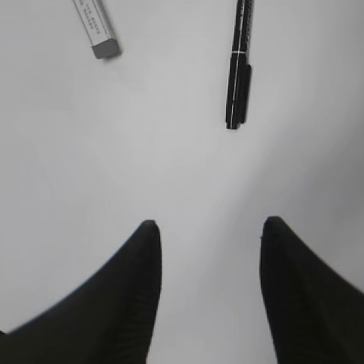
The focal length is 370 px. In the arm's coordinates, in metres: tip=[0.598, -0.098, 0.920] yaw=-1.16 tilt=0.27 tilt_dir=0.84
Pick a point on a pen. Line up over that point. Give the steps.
Pen: at (238, 72)
Where the gripper would land: (231, 170)
Offset right in the image ≈ 0.004 m
Offset up in the image ≈ 0.065 m
Image right, in the arm's axes = (cos(yaw), sin(yaw)) = (cos(-1.16), sin(-1.16)) = (0.399, -0.917)
Image up, in the arm's axes = (-sin(yaw), cos(yaw)) = (0.917, 0.399)
Move = offset right × image right + offset up × image up = 0.004 × (0.399, -0.917) + 0.065 × (0.917, 0.399) = (0.061, 0.022) m
Target = tip + move = (0.598, -0.098) + (0.061, 0.022) = (0.659, -0.076) m
Length of the move = √(0.061² + 0.022²) = 0.065 m
Lined up before the move (within 0.02 m)? 0.065 ≥ 0.02, so no
